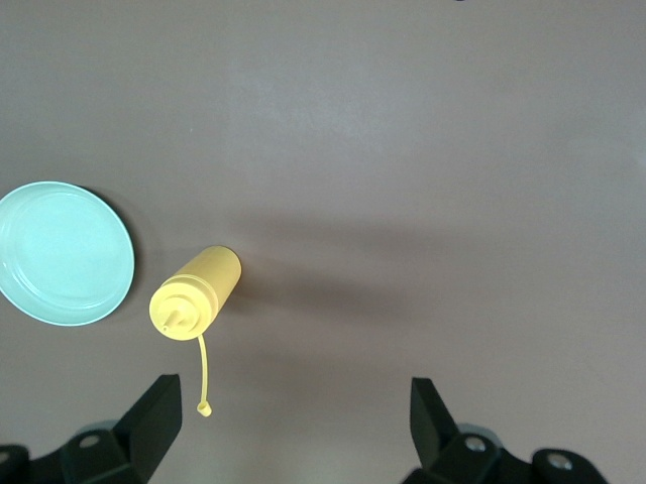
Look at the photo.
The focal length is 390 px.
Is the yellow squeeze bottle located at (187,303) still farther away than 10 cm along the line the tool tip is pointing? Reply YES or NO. YES
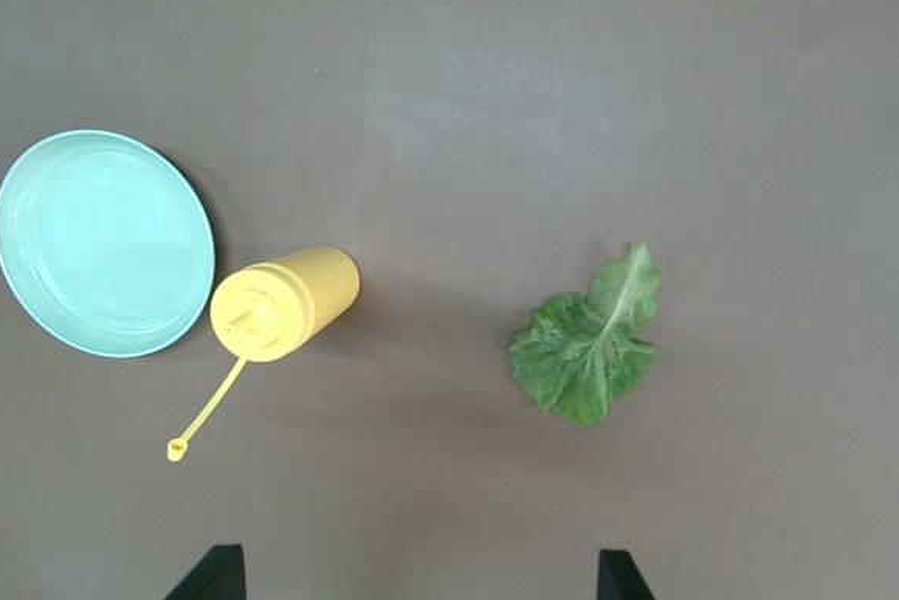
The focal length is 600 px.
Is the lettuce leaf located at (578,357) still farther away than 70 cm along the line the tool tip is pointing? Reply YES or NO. NO
